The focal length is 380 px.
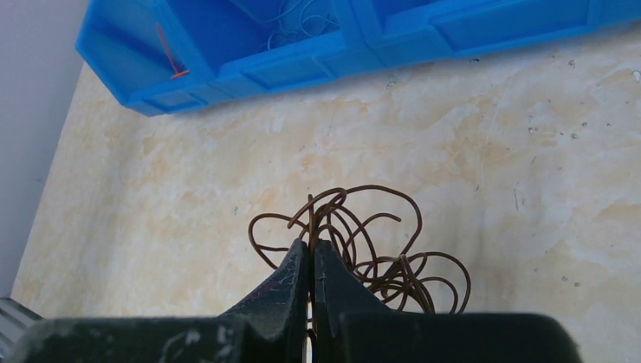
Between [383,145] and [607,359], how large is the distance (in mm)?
168

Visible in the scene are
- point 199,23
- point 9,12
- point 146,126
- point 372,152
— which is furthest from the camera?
point 9,12

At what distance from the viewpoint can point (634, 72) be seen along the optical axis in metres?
0.185

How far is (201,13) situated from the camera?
0.297m

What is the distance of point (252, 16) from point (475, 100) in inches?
8.43

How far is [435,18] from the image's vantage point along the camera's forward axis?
0.652ft

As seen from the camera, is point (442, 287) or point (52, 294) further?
point (52, 294)

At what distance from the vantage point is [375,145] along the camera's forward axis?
10.45 inches

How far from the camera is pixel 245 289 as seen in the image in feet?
0.987

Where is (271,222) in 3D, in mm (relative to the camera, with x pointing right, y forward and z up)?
(-39, 305, -33)

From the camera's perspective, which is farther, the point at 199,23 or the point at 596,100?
the point at 199,23

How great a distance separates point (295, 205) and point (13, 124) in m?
0.641

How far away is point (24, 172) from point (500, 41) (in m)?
0.780

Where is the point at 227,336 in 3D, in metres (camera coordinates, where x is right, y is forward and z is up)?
(-0.008, 0.032, -0.013)

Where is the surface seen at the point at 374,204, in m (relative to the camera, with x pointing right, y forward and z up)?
(0.037, 0.252, -0.016)

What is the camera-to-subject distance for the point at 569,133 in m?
0.194

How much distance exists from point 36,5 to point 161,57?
18.05 inches

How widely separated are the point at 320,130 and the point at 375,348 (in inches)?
10.82

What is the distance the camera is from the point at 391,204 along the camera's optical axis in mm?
245

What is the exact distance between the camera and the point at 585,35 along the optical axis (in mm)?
203

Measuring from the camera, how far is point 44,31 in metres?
0.696

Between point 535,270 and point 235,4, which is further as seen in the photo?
point 235,4

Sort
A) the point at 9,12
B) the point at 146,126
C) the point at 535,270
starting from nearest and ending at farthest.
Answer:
1. the point at 535,270
2. the point at 146,126
3. the point at 9,12
